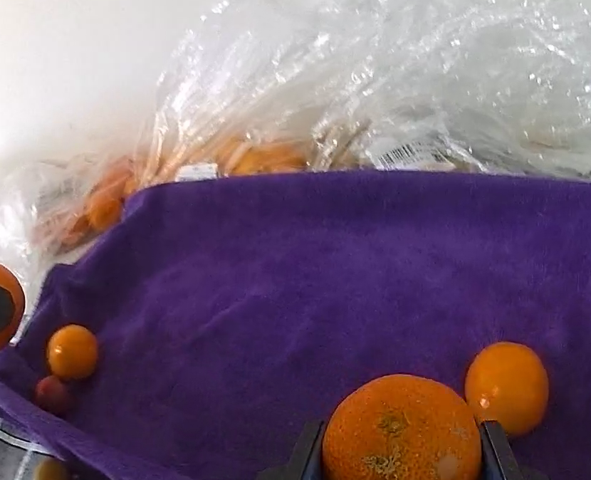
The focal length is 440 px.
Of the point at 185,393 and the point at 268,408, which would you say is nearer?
the point at 268,408

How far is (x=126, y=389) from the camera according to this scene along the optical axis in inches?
8.53

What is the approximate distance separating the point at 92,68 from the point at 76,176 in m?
0.14

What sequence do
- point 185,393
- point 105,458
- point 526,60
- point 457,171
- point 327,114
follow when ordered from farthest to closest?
point 327,114
point 526,60
point 457,171
point 185,393
point 105,458

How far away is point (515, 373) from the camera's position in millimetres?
130

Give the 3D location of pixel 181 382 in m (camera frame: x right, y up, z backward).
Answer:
(-0.060, -0.068, -0.210)

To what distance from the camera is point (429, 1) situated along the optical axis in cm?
30.4

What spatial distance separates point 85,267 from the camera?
11.05 inches

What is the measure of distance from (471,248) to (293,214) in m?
0.12

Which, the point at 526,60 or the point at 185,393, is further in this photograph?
the point at 526,60

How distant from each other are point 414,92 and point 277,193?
0.409ft

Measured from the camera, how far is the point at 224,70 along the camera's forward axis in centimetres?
36.8

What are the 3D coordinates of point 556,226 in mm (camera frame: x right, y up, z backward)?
(137, 12, -205)

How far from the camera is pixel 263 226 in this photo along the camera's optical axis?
0.981ft

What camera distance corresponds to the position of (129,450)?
0.602 feet

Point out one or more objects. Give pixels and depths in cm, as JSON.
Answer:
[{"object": "small tangerine", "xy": [506, 388], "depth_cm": 12.9}, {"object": "dimpled orange", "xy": [401, 454], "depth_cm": 8.3}]

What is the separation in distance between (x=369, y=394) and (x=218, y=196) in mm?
239

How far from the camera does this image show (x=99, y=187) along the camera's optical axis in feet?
1.33
